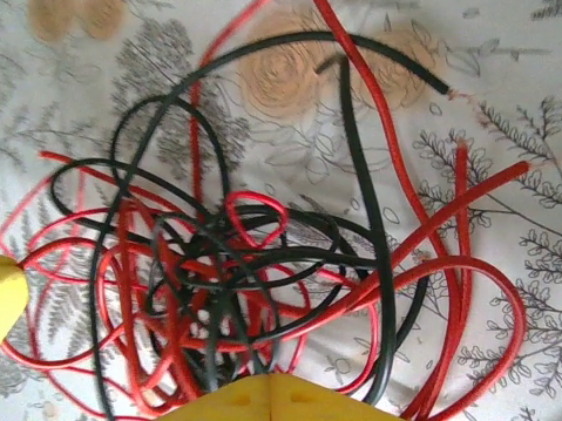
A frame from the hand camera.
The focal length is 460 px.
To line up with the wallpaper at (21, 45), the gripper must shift left.
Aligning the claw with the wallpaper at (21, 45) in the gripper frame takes 0.13m to the left and 0.06m up.
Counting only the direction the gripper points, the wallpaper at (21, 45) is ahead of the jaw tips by 0.20m.
